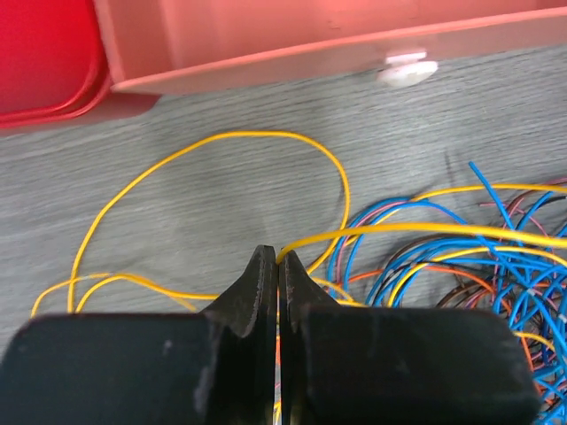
Estimate the camera's range to the spot at (198, 152).
(A) 164 millimetres (B) 112 millimetres (C) 76 millimetres
=> (A)
I'd like the distance from the camera to the spot at (493, 198).
(A) 493 millimetres (B) 103 millimetres (C) 293 millimetres (D) 174 millimetres
=> (D)
Work out which of the spot at (32, 155) and the spot at (42, 19) is closer to the camera.
(A) the spot at (42, 19) (B) the spot at (32, 155)
=> (A)
Compare the depth of the spot at (146, 225) and the spot at (163, 34). Which is farther?
(A) the spot at (163, 34) (B) the spot at (146, 225)
=> (B)
Depth to the spot at (320, 253), please.
(A) 664 millimetres (B) 94 millimetres (C) 180 millimetres (D) 346 millimetres
=> (C)
What is the true 3D distance from the spot at (493, 198) to the spot at (42, 19)?
(A) 194 millimetres (B) 338 millimetres
=> (A)
Can you estimate how far the spot at (146, 225) is from the spot at (198, 152)?
(A) 66 millimetres (B) 46 millimetres
=> (B)
